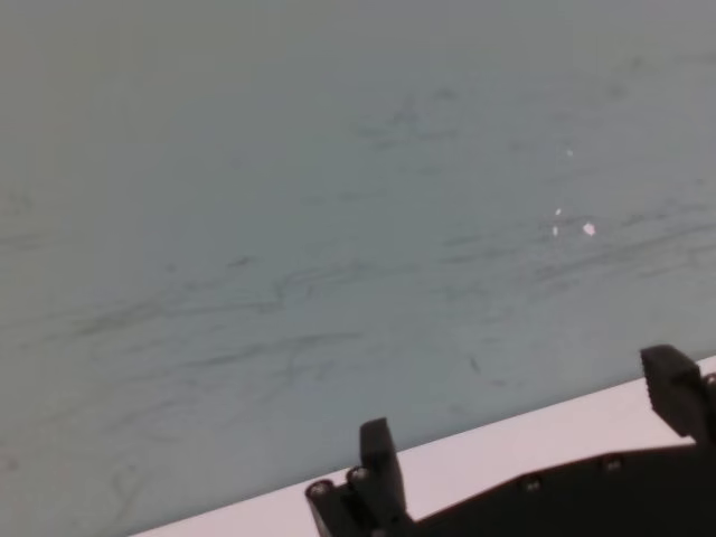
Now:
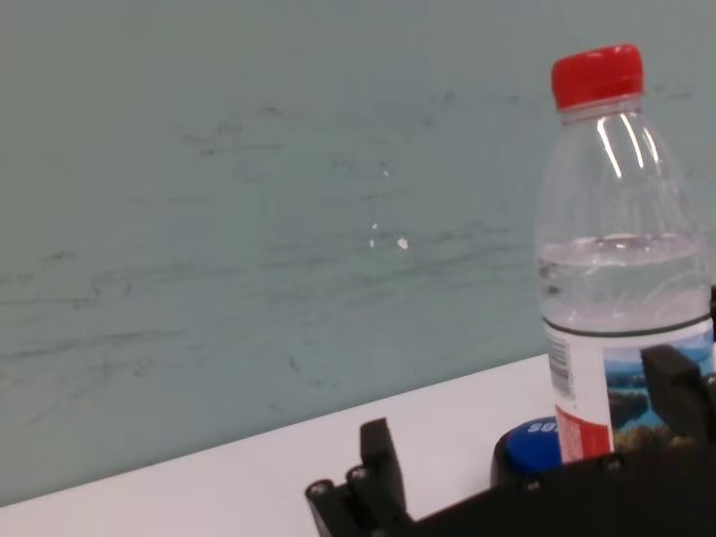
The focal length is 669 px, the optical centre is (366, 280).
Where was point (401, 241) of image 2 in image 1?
[587, 226]
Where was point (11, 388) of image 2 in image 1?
[202, 395]
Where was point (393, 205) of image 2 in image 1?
[576, 187]
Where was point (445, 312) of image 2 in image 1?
[636, 303]
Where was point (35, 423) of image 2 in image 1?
[224, 429]
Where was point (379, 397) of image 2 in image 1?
[566, 398]
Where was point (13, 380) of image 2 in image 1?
[204, 387]
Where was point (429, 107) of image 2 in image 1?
[614, 77]
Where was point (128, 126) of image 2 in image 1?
[303, 124]
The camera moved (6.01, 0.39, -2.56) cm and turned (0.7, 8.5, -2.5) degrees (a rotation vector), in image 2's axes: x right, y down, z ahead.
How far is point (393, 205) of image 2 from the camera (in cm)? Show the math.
Same point in image 1: (576, 187)
Lens distortion: small
Corrected for the turn = (576, 187) rotated by (-0.7, -8.5, 2.5) degrees = (474, 205)
Parallax in x = 474 - 393 = 81 px
Pixels from centre = 474 - 366 = 108 px
Depth = (focal length · move right - pixels from centre · move ahead) / parallax = (669 · 6.01 - 108 · (-2.56)) / 81 = (4020.69 - (-276.48)) / 81 = 4297.17 / 81 = 53.1 cm
